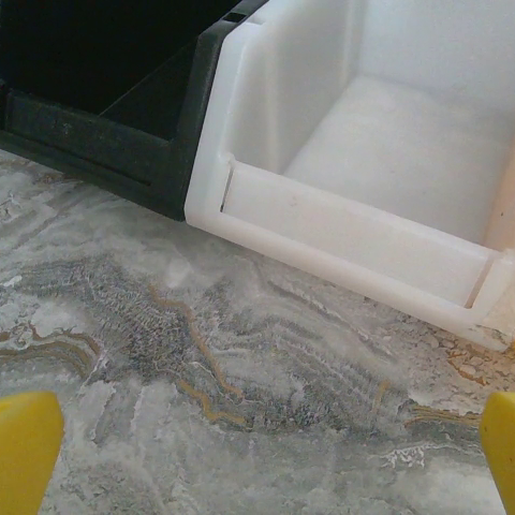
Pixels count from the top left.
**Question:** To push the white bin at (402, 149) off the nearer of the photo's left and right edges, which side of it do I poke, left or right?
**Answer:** left

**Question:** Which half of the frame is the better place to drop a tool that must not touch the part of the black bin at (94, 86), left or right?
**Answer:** right

